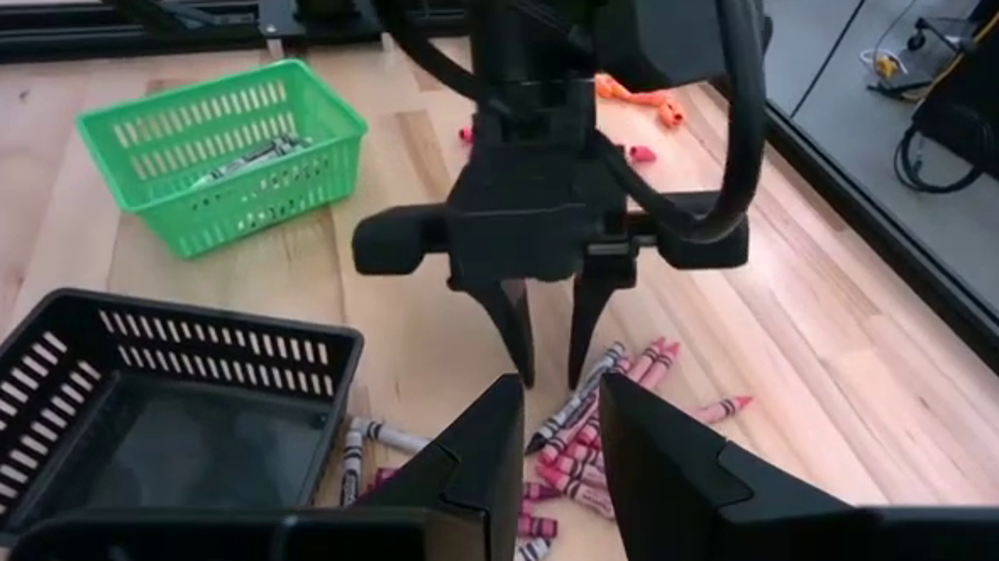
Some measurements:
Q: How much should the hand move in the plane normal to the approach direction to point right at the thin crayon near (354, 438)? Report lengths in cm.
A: left by 9.3, down by 10.7
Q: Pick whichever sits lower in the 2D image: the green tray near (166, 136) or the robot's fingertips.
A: the robot's fingertips
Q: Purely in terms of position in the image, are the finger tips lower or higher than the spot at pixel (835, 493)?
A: higher
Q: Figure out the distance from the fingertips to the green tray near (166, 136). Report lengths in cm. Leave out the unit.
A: 40.1
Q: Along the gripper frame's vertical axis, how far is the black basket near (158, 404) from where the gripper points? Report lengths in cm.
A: down by 9.6
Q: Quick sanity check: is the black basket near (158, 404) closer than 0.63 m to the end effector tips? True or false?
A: true
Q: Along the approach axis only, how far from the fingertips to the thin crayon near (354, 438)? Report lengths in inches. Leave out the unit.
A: 5.5
